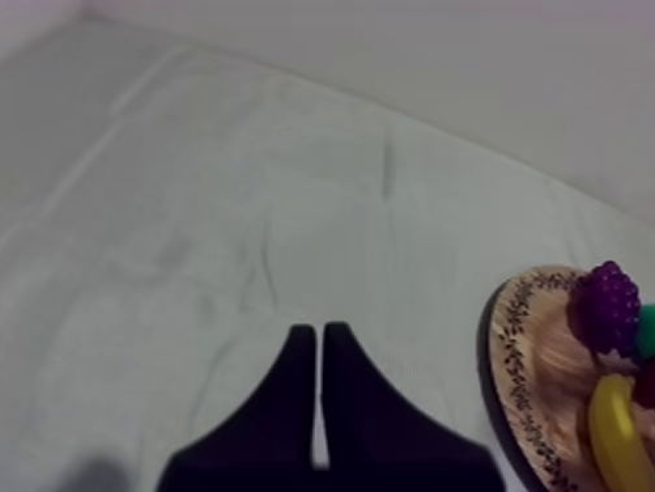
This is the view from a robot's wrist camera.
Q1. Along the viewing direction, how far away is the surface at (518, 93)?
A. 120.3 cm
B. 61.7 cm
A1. B

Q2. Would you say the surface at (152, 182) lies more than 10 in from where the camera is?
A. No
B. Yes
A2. B

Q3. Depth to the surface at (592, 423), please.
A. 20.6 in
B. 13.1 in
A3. B

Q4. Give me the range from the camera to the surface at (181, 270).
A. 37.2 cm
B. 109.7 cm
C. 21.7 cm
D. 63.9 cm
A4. A

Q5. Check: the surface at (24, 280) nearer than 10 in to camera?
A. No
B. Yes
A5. A

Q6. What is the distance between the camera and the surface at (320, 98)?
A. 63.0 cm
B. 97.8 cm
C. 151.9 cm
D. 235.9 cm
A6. A

